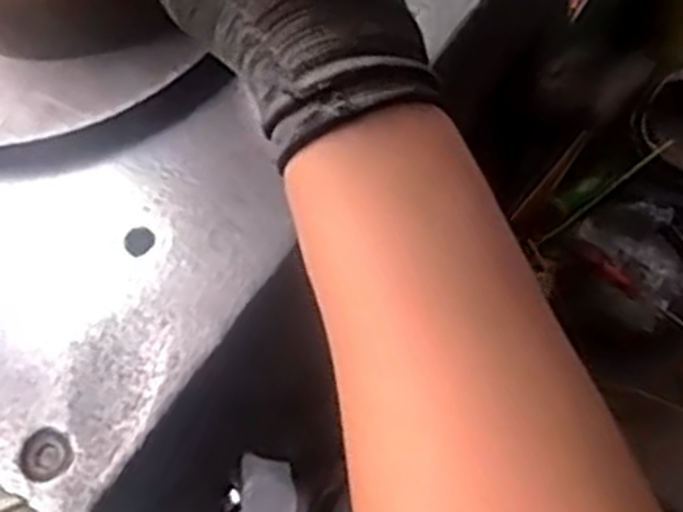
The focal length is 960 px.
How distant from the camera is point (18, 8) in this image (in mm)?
458

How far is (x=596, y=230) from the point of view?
87.9cm

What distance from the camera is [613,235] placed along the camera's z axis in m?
0.881

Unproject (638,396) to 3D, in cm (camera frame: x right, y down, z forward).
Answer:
(26.6, 12.6, 84.8)

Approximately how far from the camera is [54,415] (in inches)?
17.47

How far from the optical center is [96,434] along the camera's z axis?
438mm

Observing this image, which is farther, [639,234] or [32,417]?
[639,234]

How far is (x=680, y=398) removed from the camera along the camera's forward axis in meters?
0.847

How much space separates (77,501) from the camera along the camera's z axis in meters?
0.428

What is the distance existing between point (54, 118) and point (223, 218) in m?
0.094

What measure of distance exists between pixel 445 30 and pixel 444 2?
0.062 feet

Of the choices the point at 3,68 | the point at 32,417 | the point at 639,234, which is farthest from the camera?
the point at 639,234

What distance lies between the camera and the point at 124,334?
45.5 cm

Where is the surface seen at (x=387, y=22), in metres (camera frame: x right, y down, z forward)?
(0.017, -0.086, 0.347)

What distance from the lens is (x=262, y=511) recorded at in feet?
2.367

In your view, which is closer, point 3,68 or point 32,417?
point 32,417

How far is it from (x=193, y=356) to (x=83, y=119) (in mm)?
129

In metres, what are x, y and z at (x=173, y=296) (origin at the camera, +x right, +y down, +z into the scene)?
(-0.076, 0.018, 0.461)

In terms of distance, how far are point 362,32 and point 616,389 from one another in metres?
0.603

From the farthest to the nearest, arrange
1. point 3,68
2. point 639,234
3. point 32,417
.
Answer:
1. point 639,234
2. point 3,68
3. point 32,417
